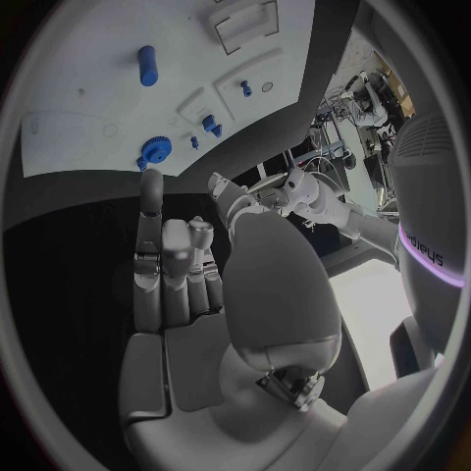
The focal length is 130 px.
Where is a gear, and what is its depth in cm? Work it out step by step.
Location: (155, 151)
Endpoints: (156, 137), (156, 163)
Size in the image = 163 − 137 = 26 px
Physical size ≈ 4.2 cm
Depth = focal length × physical size ÷ size in the image = 130 × 4.2 ÷ 26 = 21.0 cm
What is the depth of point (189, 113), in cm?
17.6
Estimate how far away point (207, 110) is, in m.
0.185
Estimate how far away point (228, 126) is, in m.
0.255
